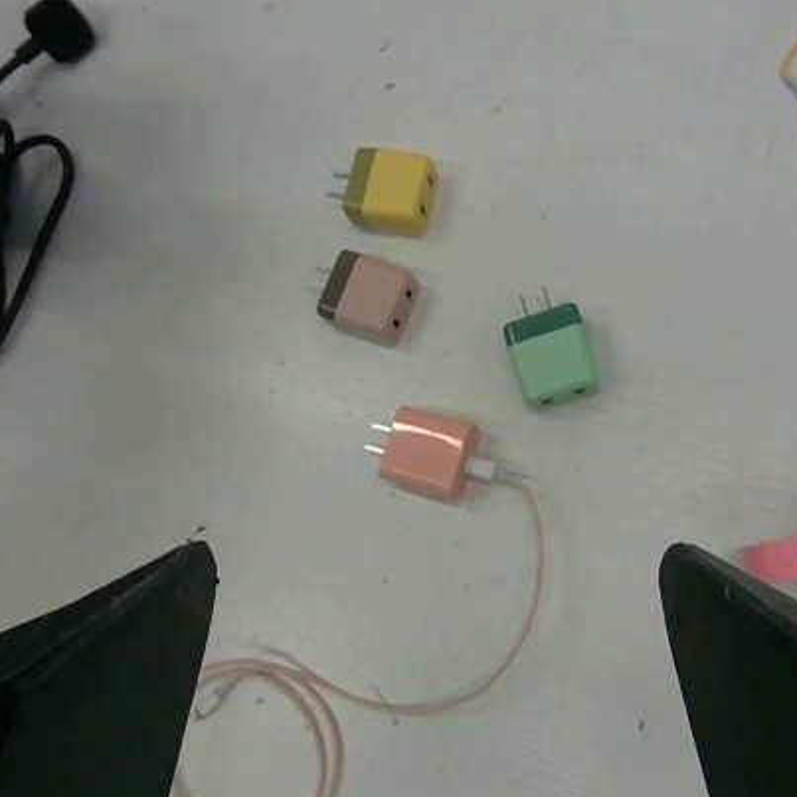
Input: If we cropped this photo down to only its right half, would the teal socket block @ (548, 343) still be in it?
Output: Yes
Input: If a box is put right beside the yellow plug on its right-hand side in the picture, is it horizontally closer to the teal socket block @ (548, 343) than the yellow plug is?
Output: Yes
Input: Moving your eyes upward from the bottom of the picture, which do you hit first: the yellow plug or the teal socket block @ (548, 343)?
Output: The teal socket block
